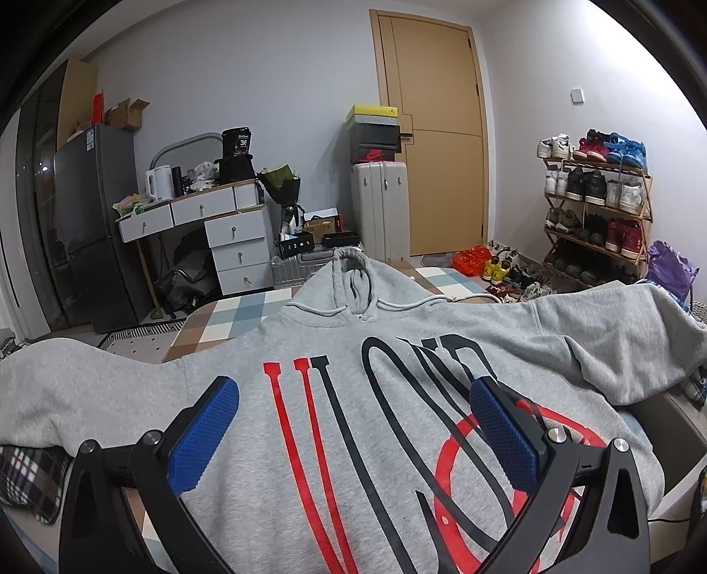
<question>At which pixel can you see a grey hoodie, and how far away, in m?</question>
<answer>x=336, y=424, 0.233 metres</answer>
<question>i need the depth for the checked cloth at pixel x=234, y=322
(Unit: m)</question>
<answer>Approximately 0.434 metres</answer>
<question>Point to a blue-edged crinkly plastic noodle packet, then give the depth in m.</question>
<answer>I can't find the blue-edged crinkly plastic noodle packet in this picture.</answer>
